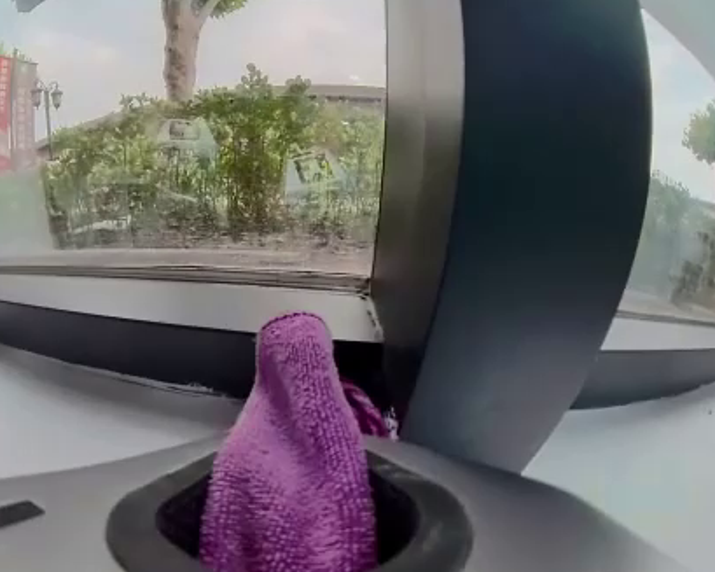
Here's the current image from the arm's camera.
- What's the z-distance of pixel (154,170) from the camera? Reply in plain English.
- Estimated at 6.8 in.
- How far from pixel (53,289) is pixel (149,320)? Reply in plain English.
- It comes to 5.3 in.
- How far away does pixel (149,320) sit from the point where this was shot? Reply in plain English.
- Looks like 4.7 in.
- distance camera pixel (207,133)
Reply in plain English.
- Estimated at 6.7 in.
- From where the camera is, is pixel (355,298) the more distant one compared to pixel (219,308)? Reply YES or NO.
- YES
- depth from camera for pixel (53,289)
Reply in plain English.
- Somewhere near 5.1 in.
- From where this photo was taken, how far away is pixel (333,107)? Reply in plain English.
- Roughly 6.8 in.
